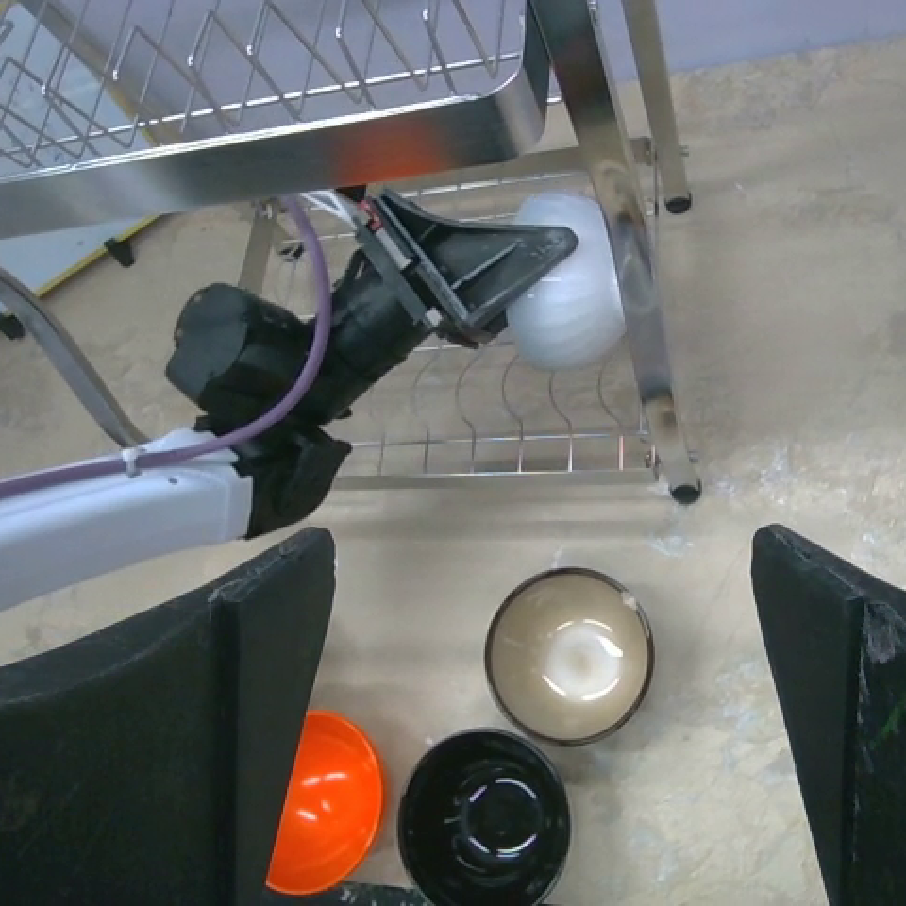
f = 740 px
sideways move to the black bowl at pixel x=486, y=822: left: 4.0 centimeters
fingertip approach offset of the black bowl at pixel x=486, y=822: 4.2 centimeters
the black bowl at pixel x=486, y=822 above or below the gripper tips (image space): below
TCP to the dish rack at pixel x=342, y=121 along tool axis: 17.7 centimeters
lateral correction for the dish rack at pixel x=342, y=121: left: 7.1 centimeters
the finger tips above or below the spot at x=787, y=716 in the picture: above
